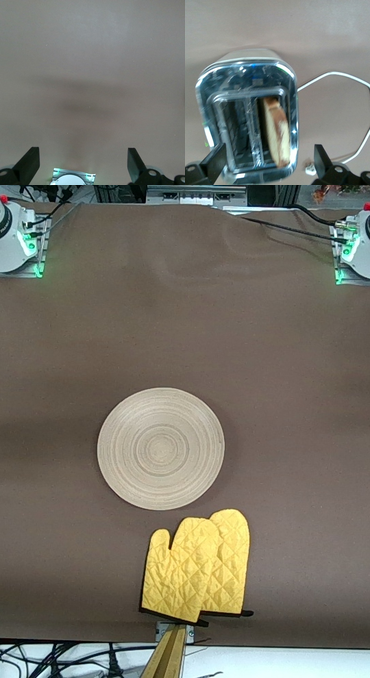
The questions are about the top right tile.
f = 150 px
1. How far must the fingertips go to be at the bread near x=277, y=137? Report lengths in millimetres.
45
